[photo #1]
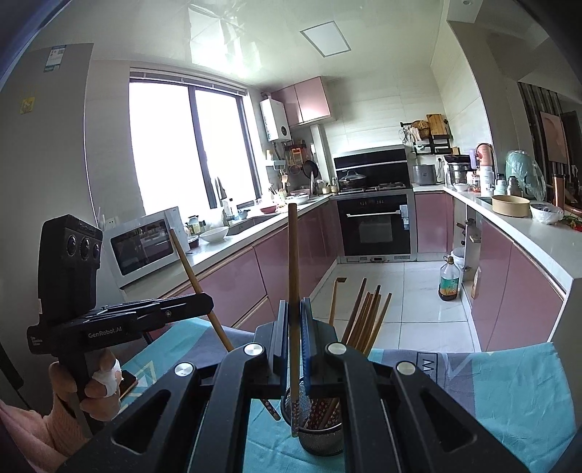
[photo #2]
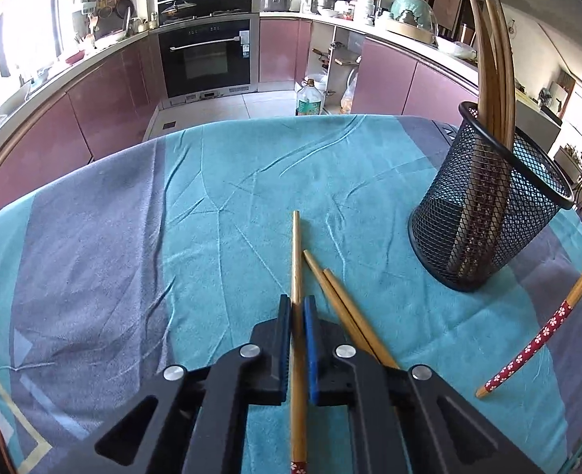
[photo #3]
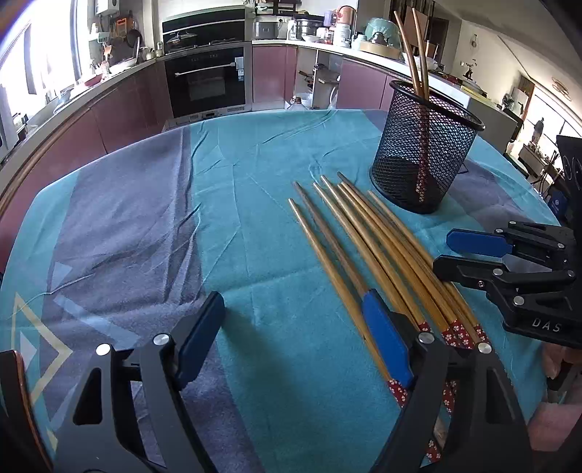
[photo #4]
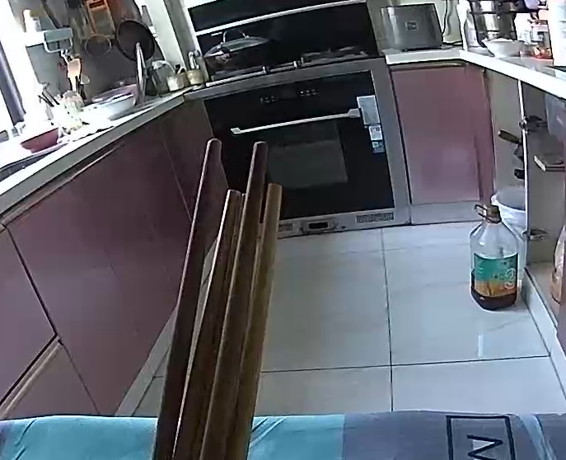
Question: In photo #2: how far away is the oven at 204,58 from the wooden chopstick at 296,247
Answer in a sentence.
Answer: From the wooden chopstick at 296,247 to the oven at 204,58 it is 2.18 m.

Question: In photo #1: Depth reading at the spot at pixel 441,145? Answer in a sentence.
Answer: Measured from the camera, the spot at pixel 441,145 is 1.95 m away.

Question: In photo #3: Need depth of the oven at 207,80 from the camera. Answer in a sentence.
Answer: Along the camera's viewing axis, the oven at 207,80 is 1.63 m out.

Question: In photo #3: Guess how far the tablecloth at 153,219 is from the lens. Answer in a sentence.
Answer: The estimated depth of the tablecloth at 153,219 from the camera is 0.16 m.

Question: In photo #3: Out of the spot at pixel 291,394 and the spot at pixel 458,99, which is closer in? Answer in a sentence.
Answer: Between the spot at pixel 291,394 and the spot at pixel 458,99, the one closer to the camera is the spot at pixel 291,394.

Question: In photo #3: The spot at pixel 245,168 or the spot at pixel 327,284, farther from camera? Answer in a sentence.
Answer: Of the spot at pixel 245,168 and the spot at pixel 327,284, the one with the larger depth is the spot at pixel 245,168.

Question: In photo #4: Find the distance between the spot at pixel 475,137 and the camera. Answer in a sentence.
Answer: The scene depth at the spot at pixel 475,137 is 2.12 m.

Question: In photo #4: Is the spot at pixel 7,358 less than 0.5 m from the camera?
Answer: no

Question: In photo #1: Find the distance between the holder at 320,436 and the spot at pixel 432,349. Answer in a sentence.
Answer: The spot at pixel 432,349 lies at a distance from the holder at 320,436 of about 1.25 m.

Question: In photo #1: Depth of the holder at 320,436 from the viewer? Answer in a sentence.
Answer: The distance between the lens and the holder at 320,436 is 0.17 m.

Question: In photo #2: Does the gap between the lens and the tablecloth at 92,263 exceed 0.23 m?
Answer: no

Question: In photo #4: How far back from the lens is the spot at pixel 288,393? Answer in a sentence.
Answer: The camera sees the spot at pixel 288,393 at a depth of 1.41 m.

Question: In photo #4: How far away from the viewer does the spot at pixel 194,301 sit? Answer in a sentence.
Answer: Measured from the camera, the spot at pixel 194,301 is 0.15 m away.

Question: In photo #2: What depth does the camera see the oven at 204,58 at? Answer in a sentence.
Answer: Relative to the camera, the oven at 204,58 sits at a depth of 1.56 m.

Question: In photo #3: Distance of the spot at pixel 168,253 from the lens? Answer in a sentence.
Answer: Seen from the camera, the spot at pixel 168,253 lies at a depth of 0.14 m.

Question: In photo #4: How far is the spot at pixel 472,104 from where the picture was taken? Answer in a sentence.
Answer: The spot at pixel 472,104 has a depth from the camera of 2.06 m.

